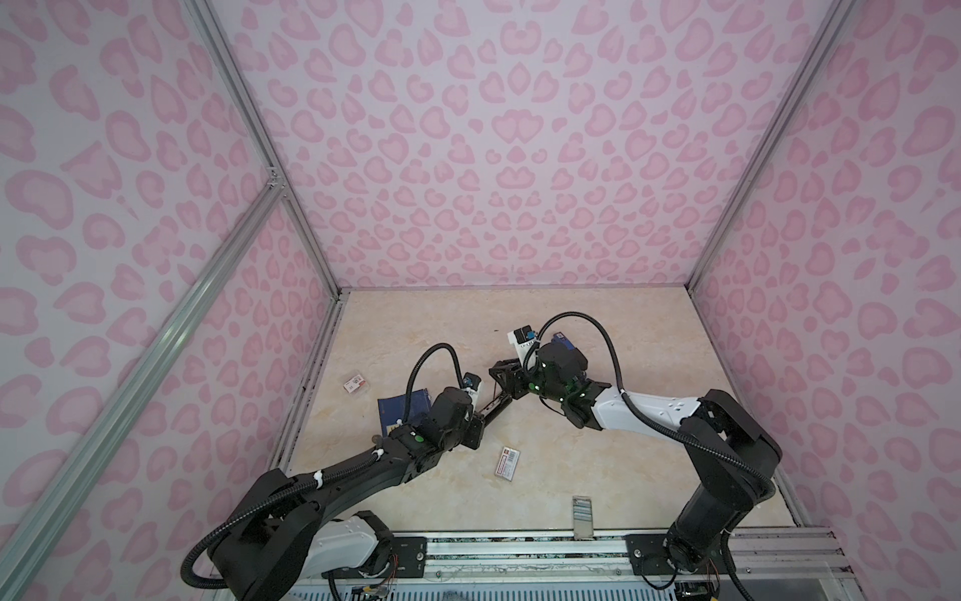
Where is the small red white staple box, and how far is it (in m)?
(356, 382), 0.972 m
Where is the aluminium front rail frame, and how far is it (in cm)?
(478, 567), 73.8 cm
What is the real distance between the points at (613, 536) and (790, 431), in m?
0.51
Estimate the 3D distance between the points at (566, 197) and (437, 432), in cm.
71.3
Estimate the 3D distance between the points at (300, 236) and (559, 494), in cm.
96.1
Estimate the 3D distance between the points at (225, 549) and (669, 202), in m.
1.16
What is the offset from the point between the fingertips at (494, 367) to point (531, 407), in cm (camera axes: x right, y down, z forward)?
9.6, 11.4, 9.7
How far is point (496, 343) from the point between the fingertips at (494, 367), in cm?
22.2
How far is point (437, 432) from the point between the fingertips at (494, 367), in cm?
25.4
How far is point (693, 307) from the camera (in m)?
1.22
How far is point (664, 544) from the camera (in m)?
0.75
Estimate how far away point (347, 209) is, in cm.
103.5
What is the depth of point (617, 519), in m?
0.80
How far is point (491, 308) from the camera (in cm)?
117.7
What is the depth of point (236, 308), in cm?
82.0
